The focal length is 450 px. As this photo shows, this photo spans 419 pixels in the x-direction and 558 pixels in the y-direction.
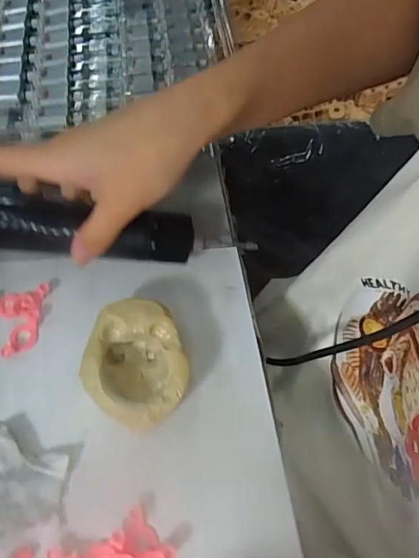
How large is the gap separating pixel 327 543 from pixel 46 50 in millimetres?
425

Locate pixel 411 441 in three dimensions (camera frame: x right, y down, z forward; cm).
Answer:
(11.2, 9.2, 28.1)

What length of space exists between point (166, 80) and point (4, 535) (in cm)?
32.0

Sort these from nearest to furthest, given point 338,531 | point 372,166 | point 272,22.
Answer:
point 338,531, point 372,166, point 272,22

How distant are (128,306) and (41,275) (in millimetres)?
83

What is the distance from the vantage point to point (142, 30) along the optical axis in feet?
1.193

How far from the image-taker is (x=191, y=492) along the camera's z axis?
245mm

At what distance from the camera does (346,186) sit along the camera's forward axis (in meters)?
0.568

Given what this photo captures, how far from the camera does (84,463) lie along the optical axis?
0.241 m

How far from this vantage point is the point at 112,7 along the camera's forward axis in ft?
1.201

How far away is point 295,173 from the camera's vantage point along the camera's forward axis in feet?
1.773

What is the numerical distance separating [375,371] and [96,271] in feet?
0.664

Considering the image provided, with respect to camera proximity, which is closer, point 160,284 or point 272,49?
point 272,49

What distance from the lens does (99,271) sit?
0.971 feet

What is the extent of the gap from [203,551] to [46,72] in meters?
0.316

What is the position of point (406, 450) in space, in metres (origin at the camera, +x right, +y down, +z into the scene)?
(0.112, 0.100, 0.288)

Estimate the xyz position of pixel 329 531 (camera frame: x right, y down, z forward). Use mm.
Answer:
(84, 187, 358)

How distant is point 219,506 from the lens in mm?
242

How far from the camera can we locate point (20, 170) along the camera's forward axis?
22.9 centimetres

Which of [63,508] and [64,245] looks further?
[64,245]

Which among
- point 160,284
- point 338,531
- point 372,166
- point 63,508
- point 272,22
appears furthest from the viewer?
point 272,22

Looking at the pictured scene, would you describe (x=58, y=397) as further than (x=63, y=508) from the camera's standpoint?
Yes

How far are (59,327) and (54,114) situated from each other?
0.466 ft
